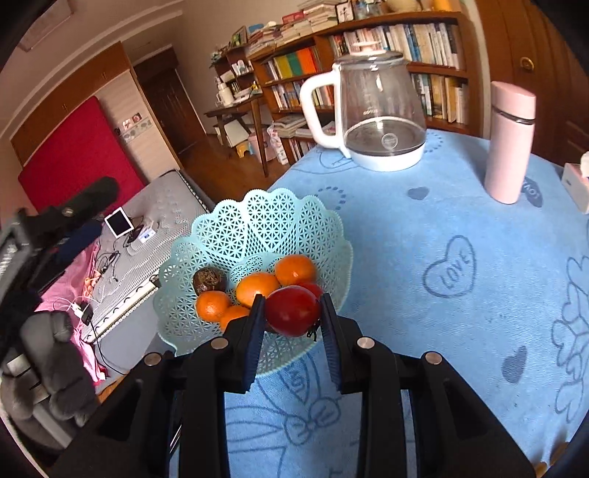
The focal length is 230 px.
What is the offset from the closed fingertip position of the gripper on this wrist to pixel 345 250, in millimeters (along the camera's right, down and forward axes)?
(45, -29, 65)

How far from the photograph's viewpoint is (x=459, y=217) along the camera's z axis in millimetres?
222

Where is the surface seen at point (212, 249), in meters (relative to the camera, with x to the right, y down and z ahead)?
(-0.103, 0.009, 0.282)

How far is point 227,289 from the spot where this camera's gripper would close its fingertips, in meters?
0.15

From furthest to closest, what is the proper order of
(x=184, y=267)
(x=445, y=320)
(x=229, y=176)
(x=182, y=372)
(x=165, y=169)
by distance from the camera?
1. (x=165, y=169)
2. (x=229, y=176)
3. (x=184, y=267)
4. (x=445, y=320)
5. (x=182, y=372)

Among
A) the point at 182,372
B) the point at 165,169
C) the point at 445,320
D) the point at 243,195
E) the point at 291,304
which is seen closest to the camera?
the point at 182,372

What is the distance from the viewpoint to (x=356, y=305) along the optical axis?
20.5cm

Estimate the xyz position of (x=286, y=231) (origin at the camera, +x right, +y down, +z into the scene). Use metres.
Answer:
(-0.007, -0.013, 0.274)

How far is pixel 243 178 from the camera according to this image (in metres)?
2.26

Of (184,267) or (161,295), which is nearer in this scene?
(161,295)

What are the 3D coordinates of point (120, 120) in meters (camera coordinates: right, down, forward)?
(-2.621, -1.861, 2.335)

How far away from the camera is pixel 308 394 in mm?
161

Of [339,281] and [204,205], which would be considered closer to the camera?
[339,281]

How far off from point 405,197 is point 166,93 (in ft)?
19.49

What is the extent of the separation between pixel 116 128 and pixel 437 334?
13.137 feet

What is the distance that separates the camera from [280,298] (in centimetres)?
11.1

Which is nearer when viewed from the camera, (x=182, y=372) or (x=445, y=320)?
(x=182, y=372)

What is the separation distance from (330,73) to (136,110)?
146.23 inches

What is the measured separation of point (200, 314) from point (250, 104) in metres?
1.92

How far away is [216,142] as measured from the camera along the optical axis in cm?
390.5

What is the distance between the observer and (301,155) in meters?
1.95

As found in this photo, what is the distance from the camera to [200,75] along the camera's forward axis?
3.00 meters

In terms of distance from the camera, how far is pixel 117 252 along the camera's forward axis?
1.22 metres

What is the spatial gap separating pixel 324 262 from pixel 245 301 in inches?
3.42

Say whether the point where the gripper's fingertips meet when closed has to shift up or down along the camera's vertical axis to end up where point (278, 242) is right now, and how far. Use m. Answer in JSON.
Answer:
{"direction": "up", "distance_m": 0.036}

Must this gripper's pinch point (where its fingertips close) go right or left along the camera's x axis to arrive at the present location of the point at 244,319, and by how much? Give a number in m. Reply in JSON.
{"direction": "left", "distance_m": 0.023}

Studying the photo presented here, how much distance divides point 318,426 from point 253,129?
3.18 m
